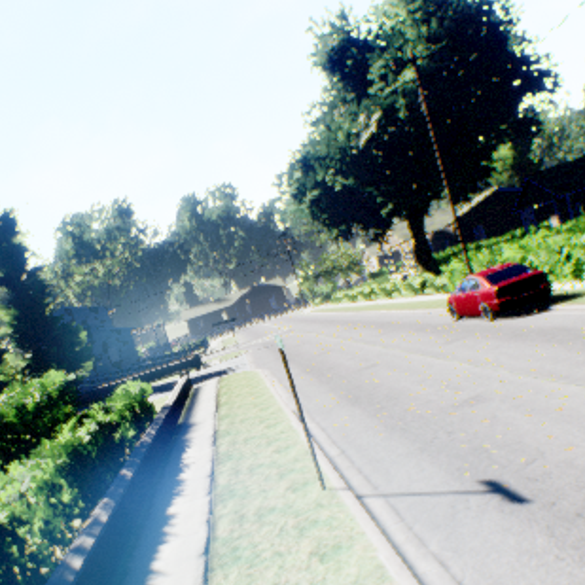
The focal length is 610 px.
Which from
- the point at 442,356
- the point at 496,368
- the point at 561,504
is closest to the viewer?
the point at 561,504

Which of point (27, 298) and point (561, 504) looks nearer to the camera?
point (561, 504)

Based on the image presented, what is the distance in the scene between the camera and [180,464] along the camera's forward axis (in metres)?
13.1

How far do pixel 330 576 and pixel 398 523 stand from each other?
1.53m

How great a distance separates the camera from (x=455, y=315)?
25100mm

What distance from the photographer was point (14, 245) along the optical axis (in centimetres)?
4021

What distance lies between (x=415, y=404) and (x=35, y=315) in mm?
32561

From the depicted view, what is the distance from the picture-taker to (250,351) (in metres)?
43.3

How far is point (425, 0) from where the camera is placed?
46.9m

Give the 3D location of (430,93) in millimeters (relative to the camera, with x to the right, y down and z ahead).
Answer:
(8812, -13000, 47070)

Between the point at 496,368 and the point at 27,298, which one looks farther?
the point at 27,298

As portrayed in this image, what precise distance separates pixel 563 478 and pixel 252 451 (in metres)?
6.45

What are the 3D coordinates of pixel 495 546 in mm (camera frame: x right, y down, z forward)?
(2003, 2571, 6228)

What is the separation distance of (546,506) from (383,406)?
280 inches

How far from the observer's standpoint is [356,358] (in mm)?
22925

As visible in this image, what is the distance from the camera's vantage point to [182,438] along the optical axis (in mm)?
16397

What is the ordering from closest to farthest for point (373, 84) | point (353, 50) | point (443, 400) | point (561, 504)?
point (561, 504)
point (443, 400)
point (373, 84)
point (353, 50)

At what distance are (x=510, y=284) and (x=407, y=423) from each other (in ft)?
36.2

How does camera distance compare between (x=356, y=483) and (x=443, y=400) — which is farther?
(x=443, y=400)

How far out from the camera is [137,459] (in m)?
11.5

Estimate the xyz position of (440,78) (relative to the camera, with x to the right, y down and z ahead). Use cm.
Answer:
(927, -1378, 4659)

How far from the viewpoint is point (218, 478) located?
11113 millimetres

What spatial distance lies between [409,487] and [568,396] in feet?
12.5
